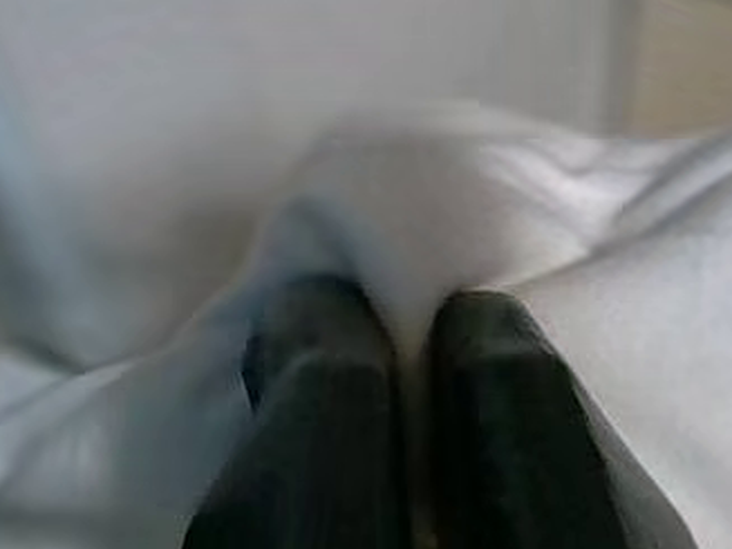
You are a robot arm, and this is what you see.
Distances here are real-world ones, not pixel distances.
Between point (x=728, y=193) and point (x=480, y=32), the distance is 20cm.
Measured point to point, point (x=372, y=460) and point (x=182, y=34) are 17cm apart.
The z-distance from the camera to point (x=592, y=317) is 10cm.
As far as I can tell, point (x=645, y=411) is 10cm from the camera.
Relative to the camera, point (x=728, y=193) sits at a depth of 12cm.
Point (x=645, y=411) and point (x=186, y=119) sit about 15cm from each other.
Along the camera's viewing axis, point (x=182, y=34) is 21cm out.
